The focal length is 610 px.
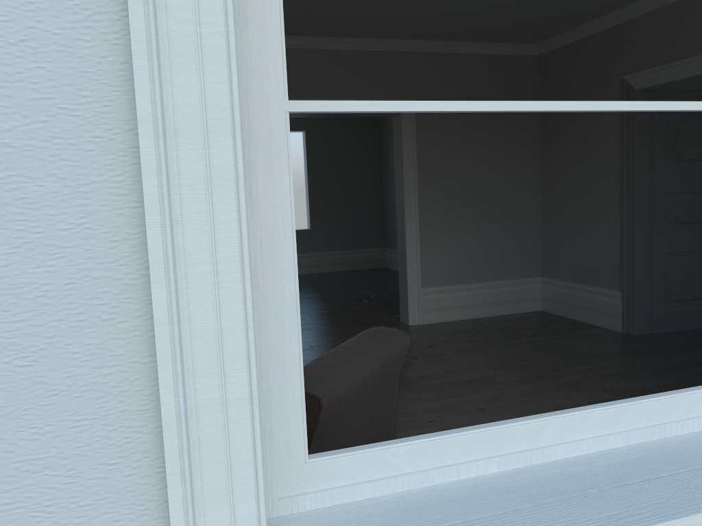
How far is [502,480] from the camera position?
1.12 metres

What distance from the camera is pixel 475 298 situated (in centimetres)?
620

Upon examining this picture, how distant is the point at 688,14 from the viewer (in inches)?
177

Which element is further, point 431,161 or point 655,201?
point 431,161

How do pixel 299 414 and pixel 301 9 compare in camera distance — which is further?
pixel 301 9

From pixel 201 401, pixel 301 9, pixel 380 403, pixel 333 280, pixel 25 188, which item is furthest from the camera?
pixel 333 280

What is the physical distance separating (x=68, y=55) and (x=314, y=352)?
4.53 meters

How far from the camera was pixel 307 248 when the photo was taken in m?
10.5

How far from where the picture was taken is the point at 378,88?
574cm

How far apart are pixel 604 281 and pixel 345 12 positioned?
3280 millimetres

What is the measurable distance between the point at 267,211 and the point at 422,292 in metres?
5.14

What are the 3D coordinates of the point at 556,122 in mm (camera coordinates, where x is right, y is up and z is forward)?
(2043, 1362, 6048)

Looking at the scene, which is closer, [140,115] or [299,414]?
[140,115]

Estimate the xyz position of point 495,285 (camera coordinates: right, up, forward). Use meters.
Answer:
(1.49, -0.27, 6.28)

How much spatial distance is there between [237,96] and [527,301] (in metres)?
5.97

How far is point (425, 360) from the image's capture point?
475 cm

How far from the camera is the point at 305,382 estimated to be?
172 cm

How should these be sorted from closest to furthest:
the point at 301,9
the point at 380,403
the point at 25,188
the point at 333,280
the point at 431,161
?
the point at 25,188 < the point at 380,403 < the point at 301,9 < the point at 431,161 < the point at 333,280

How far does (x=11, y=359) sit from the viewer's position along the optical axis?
76cm

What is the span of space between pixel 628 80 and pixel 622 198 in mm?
985

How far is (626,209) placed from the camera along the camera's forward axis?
519 cm

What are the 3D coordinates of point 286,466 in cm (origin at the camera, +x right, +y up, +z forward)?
(-11, -35, 103)

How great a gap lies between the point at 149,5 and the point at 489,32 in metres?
5.37
